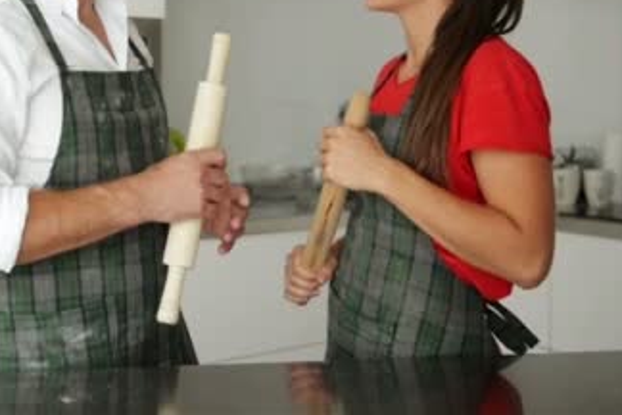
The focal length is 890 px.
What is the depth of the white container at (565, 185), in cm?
300.0
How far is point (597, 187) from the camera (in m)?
2.98
